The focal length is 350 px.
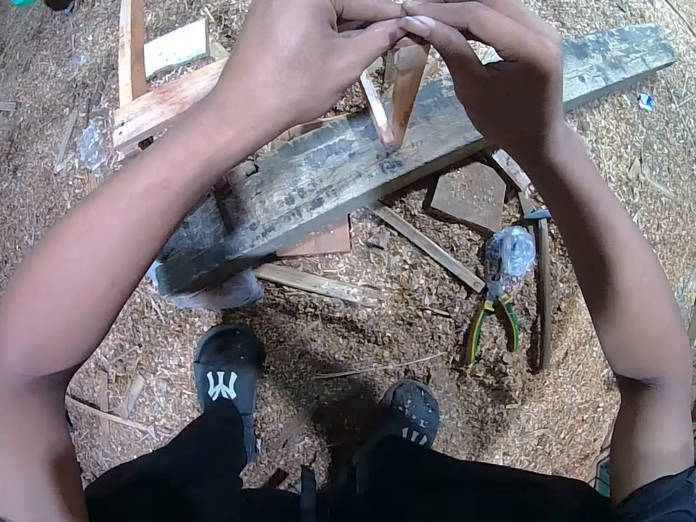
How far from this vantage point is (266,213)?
0.45 meters

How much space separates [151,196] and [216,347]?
424mm

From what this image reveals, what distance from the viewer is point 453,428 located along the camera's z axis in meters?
0.58

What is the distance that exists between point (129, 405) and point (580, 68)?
1067 millimetres

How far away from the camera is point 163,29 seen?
494 mm

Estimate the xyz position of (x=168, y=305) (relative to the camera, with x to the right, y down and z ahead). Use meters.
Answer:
(-0.318, 0.082, 0.552)

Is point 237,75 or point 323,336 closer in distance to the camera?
point 237,75

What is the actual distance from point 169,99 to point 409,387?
531 mm

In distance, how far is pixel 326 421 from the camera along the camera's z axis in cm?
55.3

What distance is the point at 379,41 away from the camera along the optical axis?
17.2 centimetres

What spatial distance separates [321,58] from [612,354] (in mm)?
313

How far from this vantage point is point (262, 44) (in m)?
0.14

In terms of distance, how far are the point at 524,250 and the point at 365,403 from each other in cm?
37.0

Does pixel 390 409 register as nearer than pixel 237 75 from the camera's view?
No

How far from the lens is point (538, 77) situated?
0.488ft

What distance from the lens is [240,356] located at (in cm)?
52.5

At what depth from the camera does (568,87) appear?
1.423ft

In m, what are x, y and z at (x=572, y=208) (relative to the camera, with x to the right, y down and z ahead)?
(0.155, -0.035, 0.201)

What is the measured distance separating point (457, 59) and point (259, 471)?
0.69 metres

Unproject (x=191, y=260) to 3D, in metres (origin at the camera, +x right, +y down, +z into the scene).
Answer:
(-0.219, 0.002, 0.450)
